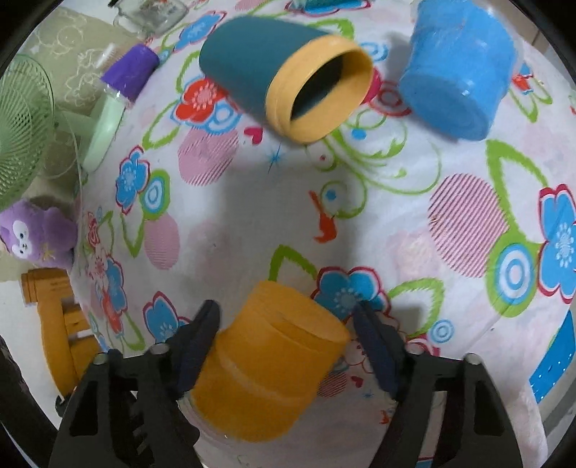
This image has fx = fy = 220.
For pixel (418, 149) and pixel (242, 142), which is farther from the camera?

pixel (242, 142)

does pixel (346, 177) sit closer to the lens than the orange cup near (268, 364) does
Yes or no?

No.

Say the depth of pixel (359, 95). Measure in centimeters.

10.5

Say the depth of pixel (414, 325). Measure in centimeters.

10.9

More than 4.6 cm between the camera and pixel (442, 302)? Yes or no?

Yes.

